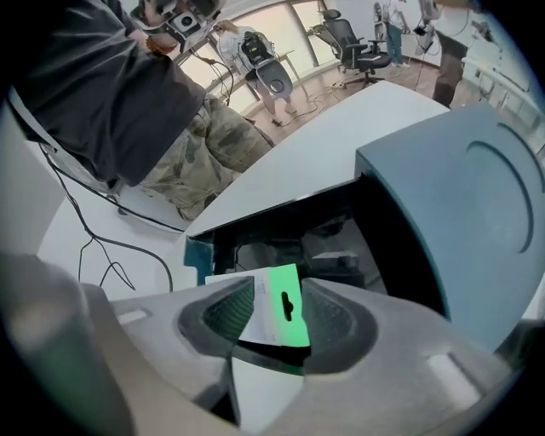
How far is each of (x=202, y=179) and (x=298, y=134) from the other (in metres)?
0.253

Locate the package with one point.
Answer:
(273, 320)

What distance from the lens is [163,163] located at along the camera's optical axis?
21.1 cm

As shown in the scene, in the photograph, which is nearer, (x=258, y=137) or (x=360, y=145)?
(x=360, y=145)

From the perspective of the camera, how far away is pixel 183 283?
23.6cm

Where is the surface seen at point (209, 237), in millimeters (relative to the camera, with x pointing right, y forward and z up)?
(-87, 157, -31)

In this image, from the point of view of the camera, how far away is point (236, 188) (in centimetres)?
22.1

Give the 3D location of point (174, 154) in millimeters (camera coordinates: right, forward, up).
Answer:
(-214, 220, 126)

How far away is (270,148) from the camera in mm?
374

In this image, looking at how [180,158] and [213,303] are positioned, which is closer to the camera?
[213,303]

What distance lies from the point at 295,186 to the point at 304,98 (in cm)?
232.0

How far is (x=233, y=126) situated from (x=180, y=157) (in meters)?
0.156

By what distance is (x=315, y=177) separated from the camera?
0.153 meters

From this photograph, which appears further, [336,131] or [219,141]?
[219,141]

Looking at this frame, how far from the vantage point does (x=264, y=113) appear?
190.1 centimetres

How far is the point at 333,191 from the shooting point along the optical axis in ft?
0.338

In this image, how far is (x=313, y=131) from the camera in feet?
0.588

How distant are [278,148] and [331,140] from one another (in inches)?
3.34
